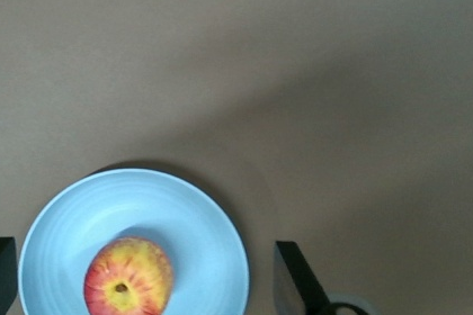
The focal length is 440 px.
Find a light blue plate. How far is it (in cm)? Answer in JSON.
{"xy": [114, 204], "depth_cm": 38.9}
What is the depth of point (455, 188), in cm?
39.1
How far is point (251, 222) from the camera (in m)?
0.40
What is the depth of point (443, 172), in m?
0.39
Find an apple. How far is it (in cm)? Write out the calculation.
Location: (128, 277)
Opposite edges: (89, 266), (166, 304)
Span in the image = sqrt((166 - 89)^2 + (304 - 266)^2) = 86 px
Actual span ≈ 6.7 cm
Depth = focal length * actual span / span in the image = 440 * 6.7 / 86 = 34.3 cm
